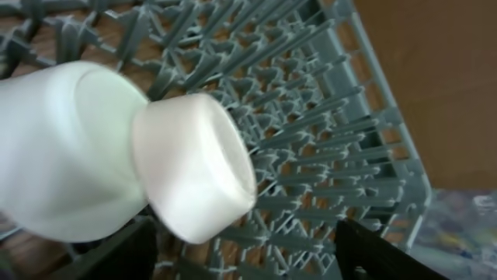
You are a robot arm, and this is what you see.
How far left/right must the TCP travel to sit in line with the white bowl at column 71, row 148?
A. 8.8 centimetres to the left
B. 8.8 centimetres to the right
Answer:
A. 8.8 centimetres to the left
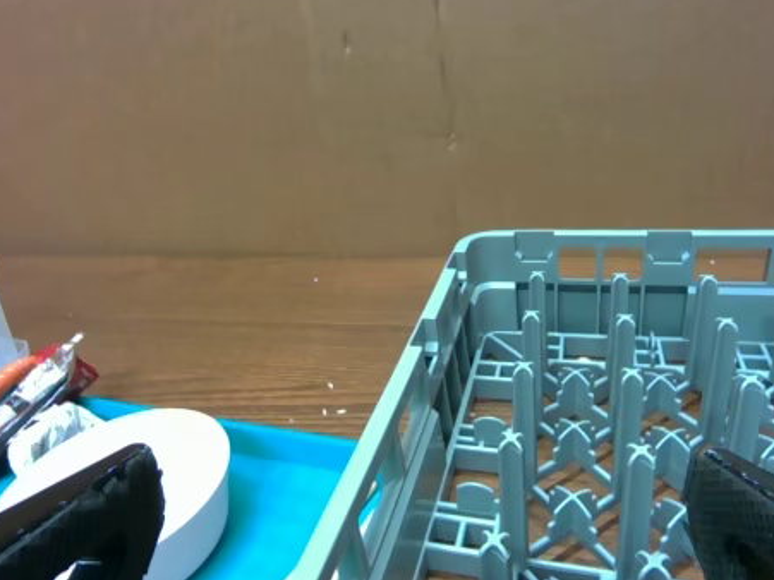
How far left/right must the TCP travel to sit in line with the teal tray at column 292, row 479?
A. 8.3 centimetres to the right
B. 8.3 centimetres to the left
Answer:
B. 8.3 centimetres to the left
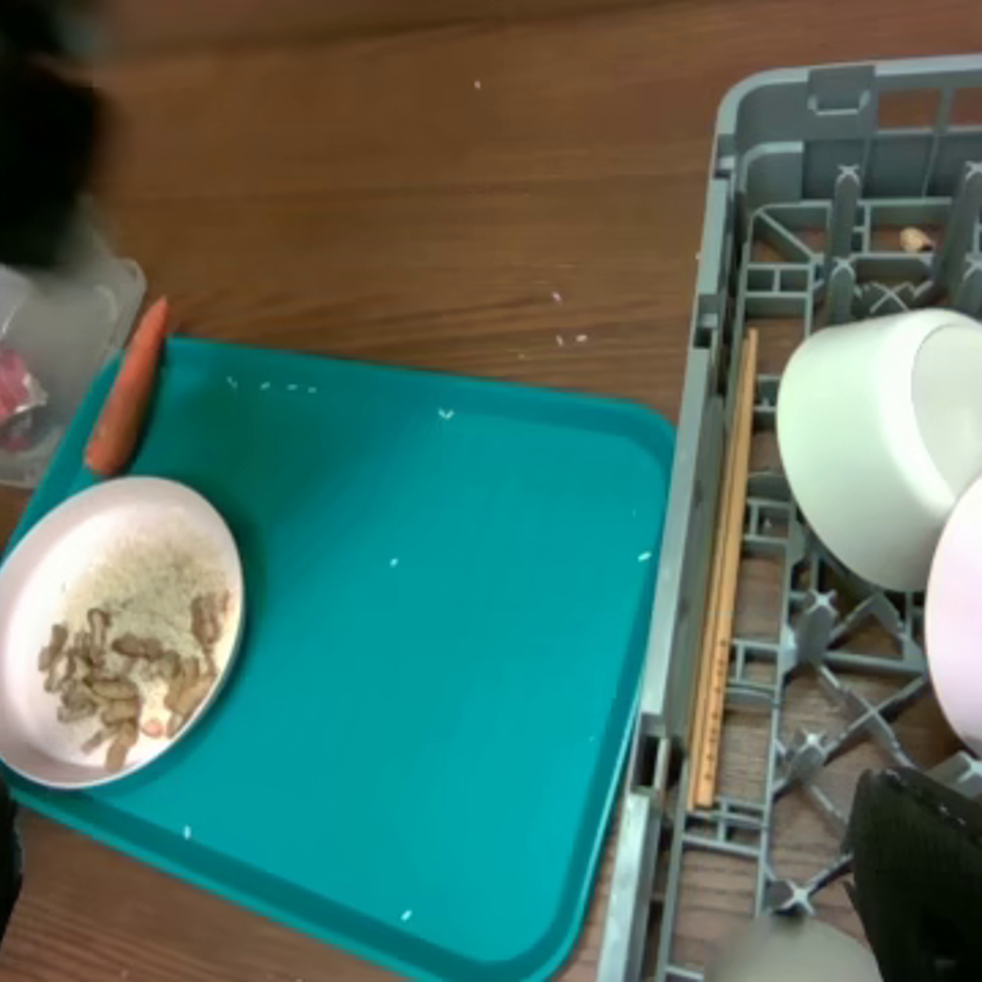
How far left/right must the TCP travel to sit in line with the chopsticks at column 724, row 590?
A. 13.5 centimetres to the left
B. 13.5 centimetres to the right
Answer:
B. 13.5 centimetres to the right
